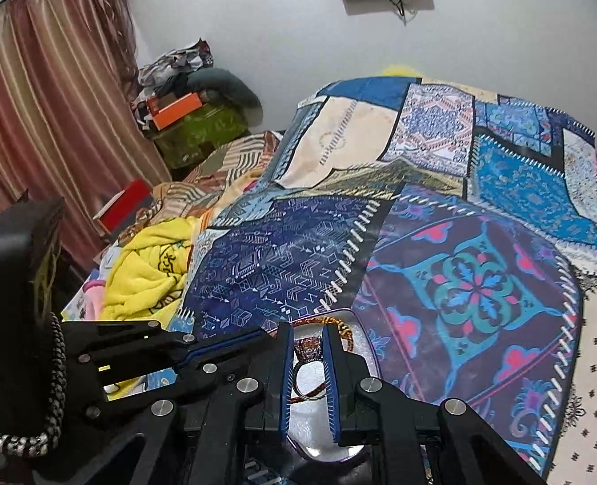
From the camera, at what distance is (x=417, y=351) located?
0.563 ft

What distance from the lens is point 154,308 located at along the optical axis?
1.389 feet

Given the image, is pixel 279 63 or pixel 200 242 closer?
pixel 200 242

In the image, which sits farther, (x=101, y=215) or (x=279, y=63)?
(x=279, y=63)

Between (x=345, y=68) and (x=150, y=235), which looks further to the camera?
(x=345, y=68)

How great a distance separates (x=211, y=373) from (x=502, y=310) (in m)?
0.198

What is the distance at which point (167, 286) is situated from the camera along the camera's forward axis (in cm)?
44.1

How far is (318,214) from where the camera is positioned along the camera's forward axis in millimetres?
278

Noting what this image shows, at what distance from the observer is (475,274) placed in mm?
182

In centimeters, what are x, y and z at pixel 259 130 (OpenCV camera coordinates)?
(-26.4, -77.2, 176.1)

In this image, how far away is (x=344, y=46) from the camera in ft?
3.668

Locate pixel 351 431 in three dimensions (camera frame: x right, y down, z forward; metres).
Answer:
(0.014, 0.050, 0.060)

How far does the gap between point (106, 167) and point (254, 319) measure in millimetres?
1789

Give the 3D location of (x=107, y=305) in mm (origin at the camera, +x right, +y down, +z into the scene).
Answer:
(-388, 118, 447)

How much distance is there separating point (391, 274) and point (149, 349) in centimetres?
18.2

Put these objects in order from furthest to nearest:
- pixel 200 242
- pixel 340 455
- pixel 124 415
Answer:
pixel 200 242
pixel 340 455
pixel 124 415

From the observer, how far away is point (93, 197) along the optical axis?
1.377 m

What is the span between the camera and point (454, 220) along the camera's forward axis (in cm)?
22.4

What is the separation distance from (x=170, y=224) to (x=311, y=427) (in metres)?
0.494

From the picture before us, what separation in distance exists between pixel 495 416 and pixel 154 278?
1.706ft

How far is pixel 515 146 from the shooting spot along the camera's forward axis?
1.342ft

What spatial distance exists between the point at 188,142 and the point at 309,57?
827 millimetres

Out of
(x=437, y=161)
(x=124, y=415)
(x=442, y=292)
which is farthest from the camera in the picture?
(x=437, y=161)
